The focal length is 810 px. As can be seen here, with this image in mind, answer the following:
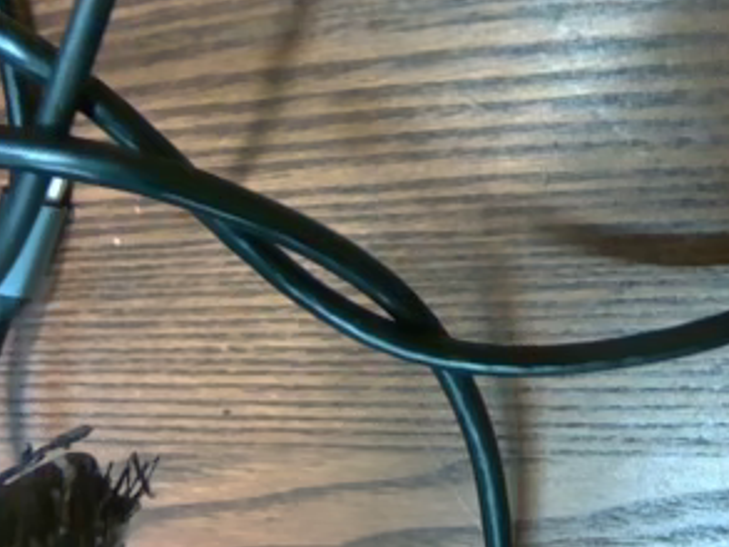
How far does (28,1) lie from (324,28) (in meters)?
0.061

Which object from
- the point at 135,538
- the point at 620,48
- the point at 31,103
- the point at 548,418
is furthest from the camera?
the point at 135,538

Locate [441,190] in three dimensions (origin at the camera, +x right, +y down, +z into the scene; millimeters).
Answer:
(13, -14, 135)

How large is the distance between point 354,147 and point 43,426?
0.103m

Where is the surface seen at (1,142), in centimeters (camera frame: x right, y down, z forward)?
(-4.4, -1.7, 10.9)

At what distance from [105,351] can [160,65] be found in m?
0.062

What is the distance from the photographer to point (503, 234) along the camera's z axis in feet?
0.435

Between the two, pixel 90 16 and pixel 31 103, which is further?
pixel 31 103

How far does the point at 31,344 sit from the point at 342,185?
8.5 cm

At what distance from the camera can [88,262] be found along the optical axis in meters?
0.175

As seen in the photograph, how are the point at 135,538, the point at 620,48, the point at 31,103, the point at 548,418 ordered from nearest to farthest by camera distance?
the point at 620,48 < the point at 548,418 < the point at 31,103 < the point at 135,538

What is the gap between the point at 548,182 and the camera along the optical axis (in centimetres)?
12.6

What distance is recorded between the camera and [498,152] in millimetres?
128

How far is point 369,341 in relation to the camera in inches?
4.95

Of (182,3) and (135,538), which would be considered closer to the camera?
(182,3)

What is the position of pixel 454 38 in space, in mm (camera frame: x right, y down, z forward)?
(14, -37, 126)

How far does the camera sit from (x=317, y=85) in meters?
0.139

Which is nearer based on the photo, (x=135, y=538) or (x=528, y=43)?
(x=528, y=43)

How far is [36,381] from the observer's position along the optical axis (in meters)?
0.193

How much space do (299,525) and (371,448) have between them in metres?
0.027

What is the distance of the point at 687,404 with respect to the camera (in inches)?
5.03

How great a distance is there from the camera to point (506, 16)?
0.395 ft
